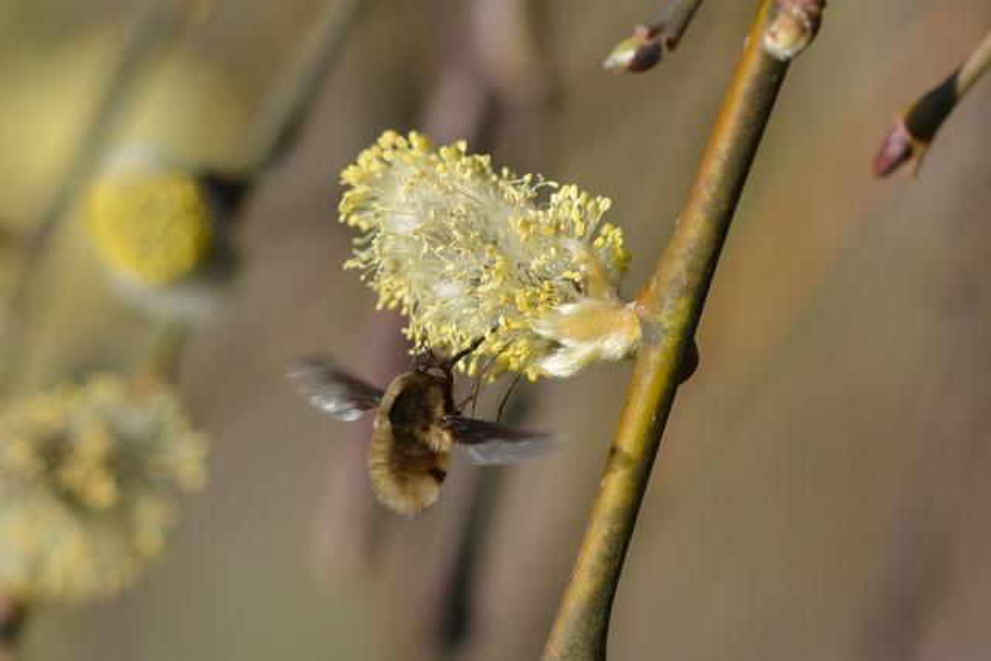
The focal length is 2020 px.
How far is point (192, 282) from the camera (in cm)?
18.1
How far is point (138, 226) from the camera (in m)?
0.176
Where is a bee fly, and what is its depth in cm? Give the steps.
Position in the image: (412, 428)
Endpoints: (288, 375), (539, 452)
Apparent span = √((539 − 288)² + (452 − 375)²) = 263 px
Actual span ≈ 1.8 cm
Distance = focal length × actual span ÷ apparent span = 2020 × 1.8 ÷ 263 = 13.8 cm
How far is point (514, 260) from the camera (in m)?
0.129
